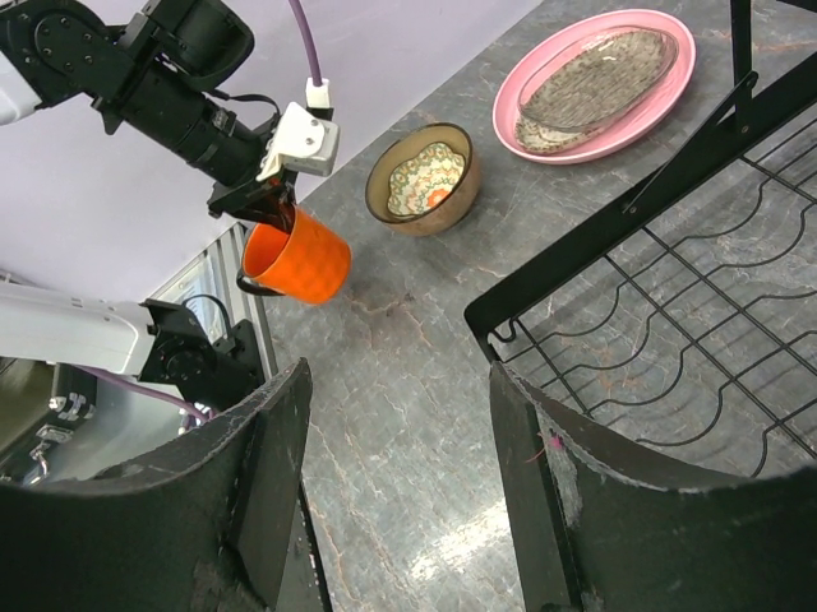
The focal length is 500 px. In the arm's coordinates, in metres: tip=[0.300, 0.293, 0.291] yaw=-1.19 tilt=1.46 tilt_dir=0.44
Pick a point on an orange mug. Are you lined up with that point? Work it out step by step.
Orange mug: at (304, 264)
Where the gripper would land if lowered straight down: (593, 520)
Error right in the picture ≈ -0.214 m
Error up in the picture ≈ 0.249 m
Picture right, in the arm's axes = (cos(yaw), sin(yaw)) = (cos(-1.19), sin(-1.19)) = (0.372, -0.928)
Picture up, in the arm's axes = (-sin(yaw), cos(yaw)) = (0.928, 0.372)
Move = error right × picture right + error up × picture up = -0.214 × (0.372, -0.928) + 0.249 × (0.928, 0.372) = (0.151, 0.291) m
New position = tip + move = (0.300, 0.293) + (0.151, 0.291) = (0.451, 0.584) m
Length of the move = √(0.151² + 0.291²) = 0.328 m
Lined up (within 0.02 m)? 0.328 ≥ 0.02, so no
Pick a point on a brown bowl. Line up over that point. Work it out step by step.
Brown bowl: at (432, 222)
Where the gripper would land if lowered straight down: (593, 520)
Error right in the picture ≈ -0.090 m
Error up in the picture ≈ 0.285 m
Picture right, in the arm's axes = (cos(yaw), sin(yaw)) = (cos(-1.19), sin(-1.19)) = (0.372, -0.928)
Picture up, in the arm's axes = (-sin(yaw), cos(yaw)) = (0.928, 0.372)
Move = error right × picture right + error up × picture up = -0.090 × (0.372, -0.928) + 0.285 × (0.928, 0.372) = (0.231, 0.190) m
New position = tip + move = (0.300, 0.293) + (0.231, 0.190) = (0.531, 0.483) m
Length of the move = √(0.231² + 0.190²) = 0.299 m
Already lined up (within 0.02 m)? 0.299 ≥ 0.02, so no
